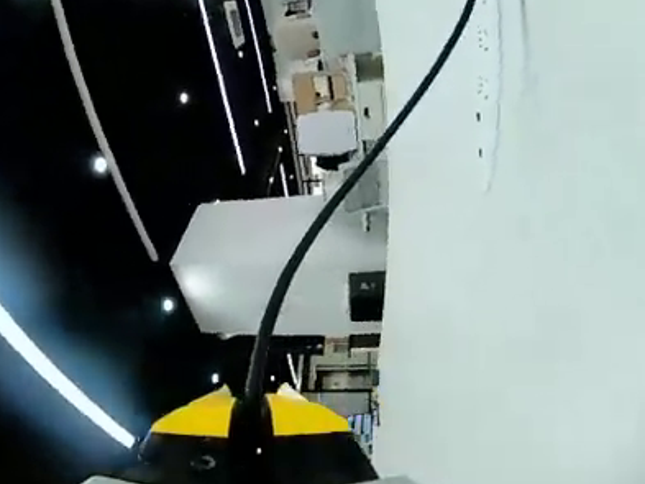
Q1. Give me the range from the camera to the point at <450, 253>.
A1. 42.4 cm

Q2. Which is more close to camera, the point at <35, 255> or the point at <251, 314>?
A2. the point at <35, 255>

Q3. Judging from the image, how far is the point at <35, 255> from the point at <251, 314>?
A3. 203.8 cm

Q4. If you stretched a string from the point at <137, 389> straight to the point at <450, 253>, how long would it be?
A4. 334.4 cm

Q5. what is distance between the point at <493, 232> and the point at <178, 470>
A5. 29.5 cm

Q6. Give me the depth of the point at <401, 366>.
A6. 83.5 cm

